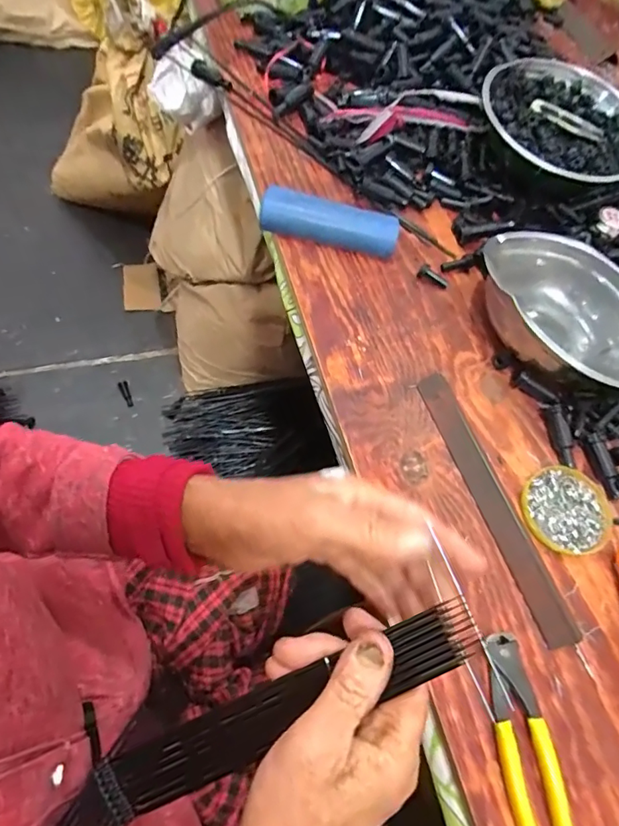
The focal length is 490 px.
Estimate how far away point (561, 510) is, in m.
0.470
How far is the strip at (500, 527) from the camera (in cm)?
46.8
